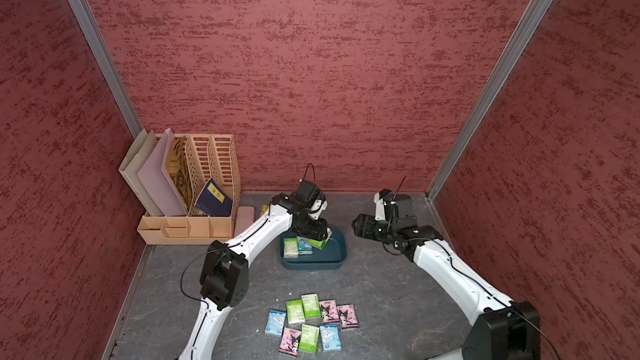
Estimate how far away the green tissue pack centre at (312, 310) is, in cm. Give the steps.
Physical size: about 9.7 cm
Edge pixels: (309, 294), (314, 325)
Size in pixels = sqrt((314 - 309)^2 + (325 - 294)^2) = 31 px
Focal length: about 280 px
Distance = focal length * physical size / size in pixels = 280 * 9.7 / 31 = 87.6 cm
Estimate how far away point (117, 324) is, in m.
0.920
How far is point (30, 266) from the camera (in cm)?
60.9
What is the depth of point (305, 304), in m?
0.887
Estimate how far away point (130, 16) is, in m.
0.757
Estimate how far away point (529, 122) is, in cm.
77.5
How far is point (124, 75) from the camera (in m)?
0.882
